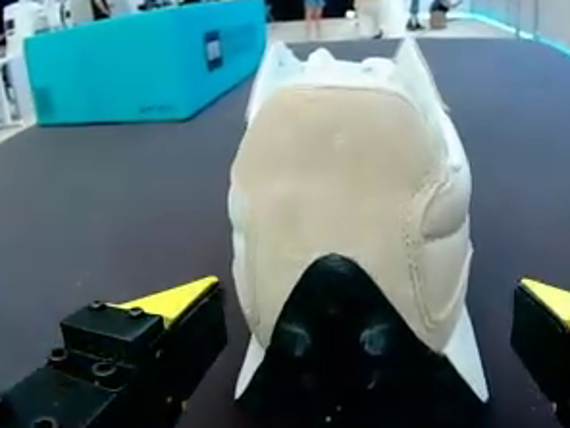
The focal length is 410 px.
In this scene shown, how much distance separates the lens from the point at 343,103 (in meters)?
0.089

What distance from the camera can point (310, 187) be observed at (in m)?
0.096

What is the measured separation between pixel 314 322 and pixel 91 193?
0.307 m

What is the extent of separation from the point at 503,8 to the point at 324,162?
24.385ft

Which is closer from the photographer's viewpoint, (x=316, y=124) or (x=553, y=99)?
(x=316, y=124)

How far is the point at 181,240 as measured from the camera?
0.265 metres

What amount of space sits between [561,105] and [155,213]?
460 mm

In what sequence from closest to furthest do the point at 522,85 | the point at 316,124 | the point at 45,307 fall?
the point at 316,124, the point at 45,307, the point at 522,85

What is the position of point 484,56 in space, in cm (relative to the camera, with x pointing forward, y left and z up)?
(67.6, -38.2, 29.8)

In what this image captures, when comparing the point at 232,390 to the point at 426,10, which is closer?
the point at 232,390

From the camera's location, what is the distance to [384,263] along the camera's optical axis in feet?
0.309

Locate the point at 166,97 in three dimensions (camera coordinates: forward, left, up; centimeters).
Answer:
(48.4, 15.3, 13.8)

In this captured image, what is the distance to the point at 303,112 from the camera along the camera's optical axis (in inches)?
3.63

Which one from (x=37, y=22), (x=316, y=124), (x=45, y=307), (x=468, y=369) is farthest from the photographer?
(x=37, y=22)

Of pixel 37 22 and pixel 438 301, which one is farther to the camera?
pixel 37 22

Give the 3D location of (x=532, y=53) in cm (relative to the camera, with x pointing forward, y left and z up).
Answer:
(69.3, -51.7, 32.8)

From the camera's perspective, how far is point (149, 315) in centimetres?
9.1

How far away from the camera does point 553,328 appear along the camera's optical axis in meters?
0.078

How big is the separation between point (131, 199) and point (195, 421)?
0.705 ft

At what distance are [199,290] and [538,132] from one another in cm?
36.7

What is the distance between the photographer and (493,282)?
0.188 metres

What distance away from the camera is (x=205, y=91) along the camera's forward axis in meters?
0.531

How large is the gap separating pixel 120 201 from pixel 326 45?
2.547ft
